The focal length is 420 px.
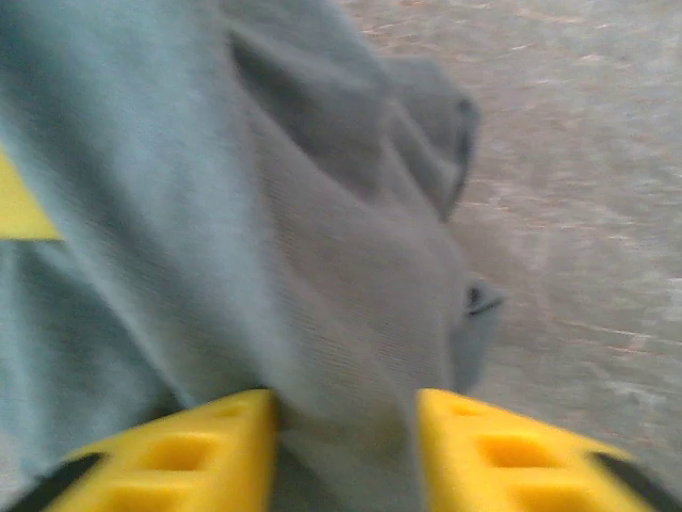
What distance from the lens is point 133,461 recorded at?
0.209 ft

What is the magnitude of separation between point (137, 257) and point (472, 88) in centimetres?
30.1

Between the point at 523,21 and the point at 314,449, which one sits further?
the point at 523,21

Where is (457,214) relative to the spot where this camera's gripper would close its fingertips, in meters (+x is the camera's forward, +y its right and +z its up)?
(0.181, 0.074, 0.060)

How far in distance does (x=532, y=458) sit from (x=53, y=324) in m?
0.110

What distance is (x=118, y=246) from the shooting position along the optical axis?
3.06 inches

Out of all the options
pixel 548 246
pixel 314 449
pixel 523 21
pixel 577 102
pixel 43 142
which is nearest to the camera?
pixel 43 142

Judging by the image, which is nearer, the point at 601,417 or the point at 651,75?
the point at 601,417

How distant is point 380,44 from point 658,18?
218mm

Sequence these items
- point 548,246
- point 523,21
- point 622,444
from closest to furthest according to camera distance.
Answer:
point 622,444 < point 548,246 < point 523,21

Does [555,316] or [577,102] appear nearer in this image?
[555,316]

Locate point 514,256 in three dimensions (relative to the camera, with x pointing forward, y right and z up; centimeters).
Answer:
(26.0, 10.5, -0.3)

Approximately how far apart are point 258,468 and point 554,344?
0.208 m

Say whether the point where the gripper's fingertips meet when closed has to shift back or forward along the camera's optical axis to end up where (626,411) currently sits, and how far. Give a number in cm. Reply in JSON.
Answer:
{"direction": "forward", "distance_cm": 12.7}

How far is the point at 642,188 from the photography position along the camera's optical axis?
0.886 ft

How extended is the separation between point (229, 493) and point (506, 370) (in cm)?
20.4

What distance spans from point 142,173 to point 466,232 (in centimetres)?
22.4

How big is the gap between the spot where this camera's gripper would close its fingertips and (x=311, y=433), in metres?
0.010

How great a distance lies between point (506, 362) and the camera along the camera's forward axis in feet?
0.772

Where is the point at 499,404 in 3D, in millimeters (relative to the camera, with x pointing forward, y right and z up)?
(227, 84, -83)

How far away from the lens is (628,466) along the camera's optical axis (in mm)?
62

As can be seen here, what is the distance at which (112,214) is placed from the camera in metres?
0.078

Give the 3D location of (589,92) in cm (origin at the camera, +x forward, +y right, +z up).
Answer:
(30.4, 18.0, 11.8)

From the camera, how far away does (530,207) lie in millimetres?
272

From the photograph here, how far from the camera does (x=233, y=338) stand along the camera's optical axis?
0.274 feet

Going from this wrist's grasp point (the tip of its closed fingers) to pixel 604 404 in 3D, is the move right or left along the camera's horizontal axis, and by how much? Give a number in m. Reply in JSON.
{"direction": "right", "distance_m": 0.139}

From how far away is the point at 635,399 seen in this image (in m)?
0.222
